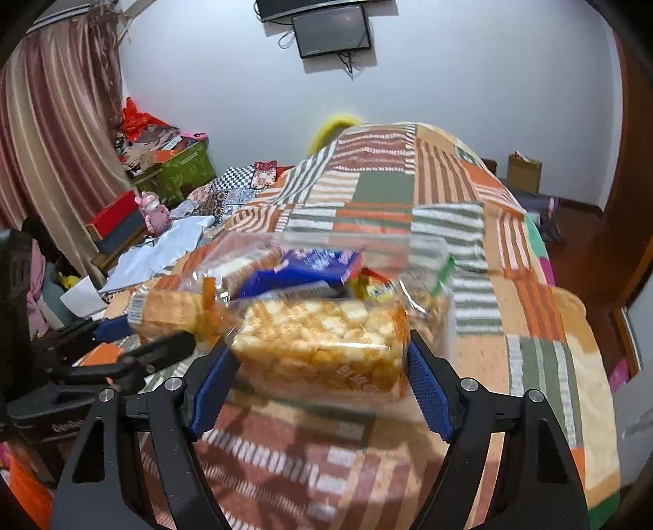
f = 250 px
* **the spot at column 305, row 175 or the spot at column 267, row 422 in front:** The spot at column 267, row 422.
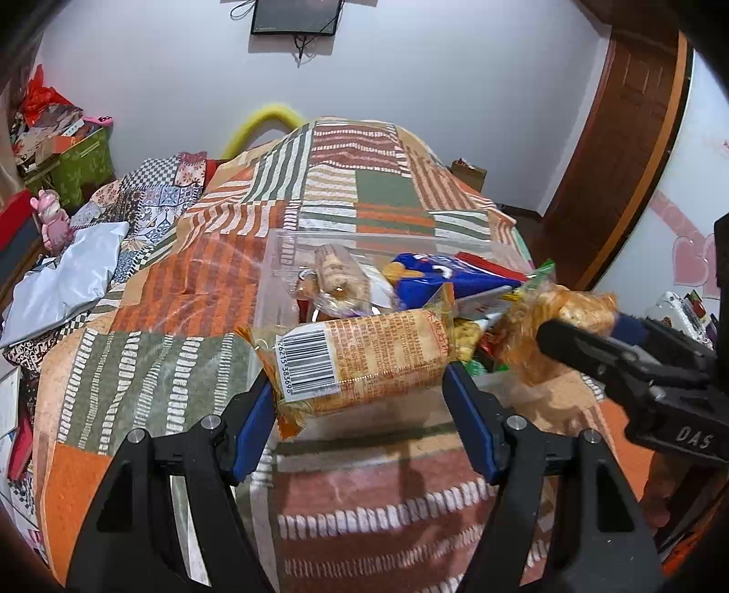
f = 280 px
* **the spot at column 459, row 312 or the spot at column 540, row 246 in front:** The spot at column 459, row 312.
